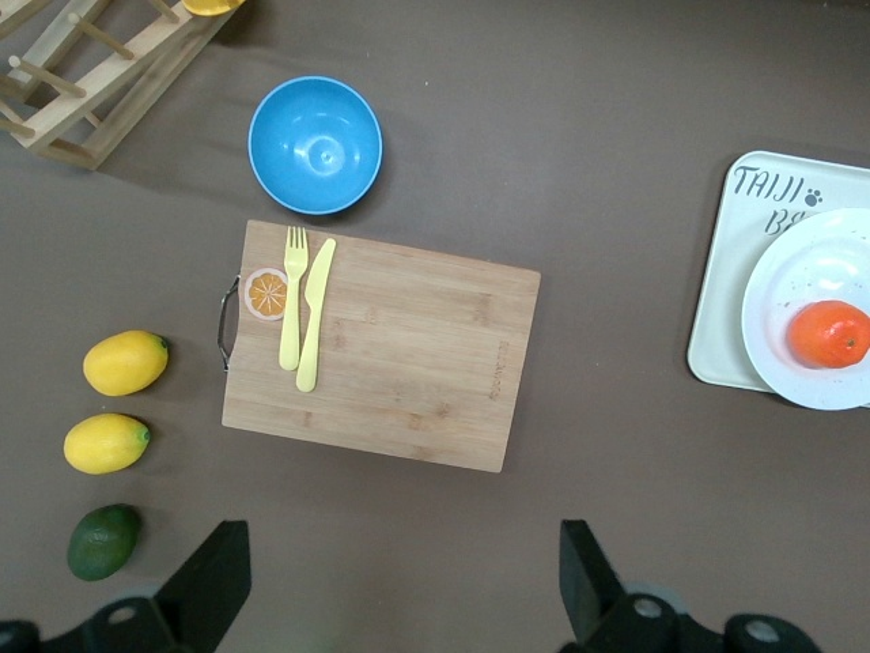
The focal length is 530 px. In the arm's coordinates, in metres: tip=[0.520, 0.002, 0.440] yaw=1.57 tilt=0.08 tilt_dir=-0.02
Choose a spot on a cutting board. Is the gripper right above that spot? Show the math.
Cutting board: pixel (424, 336)
Spot straight below the gripper: (430, 324)
Gap right in the picture: about -0.007 m
Gap up in the picture: about -0.014 m
Picture right, in the arm's axes = (cos(yaw), sin(yaw)) = (cos(1.57), sin(1.57)) = (0.001, 1.000)
Picture up, in the arm's axes = (-sin(yaw), cos(yaw)) = (-1.000, 0.001)
Move = gap right * picture right + gap up * picture up = -0.007 * (0.001, 1.000) + (-0.014) * (-1.000, 0.001) = (0.014, -0.007) m
Goal = tip + move = (0.520, 0.002) + (0.014, -0.007) = (0.534, -0.005) m
Length of the move = sqrt(0.014^2 + (-0.007)^2) = 0.016 m
Lined up (within 0.02 m)? 0.016 < 0.02, so yes
